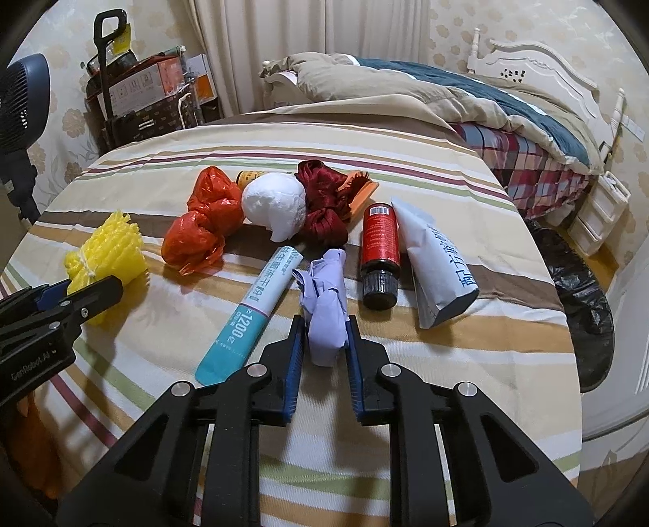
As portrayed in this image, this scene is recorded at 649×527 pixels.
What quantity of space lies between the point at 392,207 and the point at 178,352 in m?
0.162

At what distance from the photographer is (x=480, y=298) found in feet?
0.447

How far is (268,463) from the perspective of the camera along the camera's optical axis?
8.2cm

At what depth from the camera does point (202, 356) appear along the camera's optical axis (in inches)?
4.55

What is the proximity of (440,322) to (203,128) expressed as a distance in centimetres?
42.7

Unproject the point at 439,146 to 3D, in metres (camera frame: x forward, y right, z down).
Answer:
(0.286, 0.152, -0.154)

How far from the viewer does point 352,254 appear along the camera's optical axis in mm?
162

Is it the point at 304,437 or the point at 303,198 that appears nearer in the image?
the point at 304,437

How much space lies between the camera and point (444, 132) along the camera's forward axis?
1.013 ft

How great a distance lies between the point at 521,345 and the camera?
0.368 ft

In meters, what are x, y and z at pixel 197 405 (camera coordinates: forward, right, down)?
(0.062, -0.040, 0.045)

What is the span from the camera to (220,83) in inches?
52.18

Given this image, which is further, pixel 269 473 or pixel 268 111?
pixel 268 111

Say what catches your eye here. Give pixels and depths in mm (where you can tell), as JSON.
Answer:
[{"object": "lilac wad", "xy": [327, 300], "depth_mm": 108}, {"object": "striped tablecloth", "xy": [405, 141], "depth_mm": 287}, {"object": "yellow foam net", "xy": [107, 249]}]

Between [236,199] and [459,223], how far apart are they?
17.2cm

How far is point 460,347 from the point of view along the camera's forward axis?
0.385 ft

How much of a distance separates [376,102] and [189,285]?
1.128 ft

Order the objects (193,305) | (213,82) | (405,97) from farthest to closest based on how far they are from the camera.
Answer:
(213,82), (405,97), (193,305)
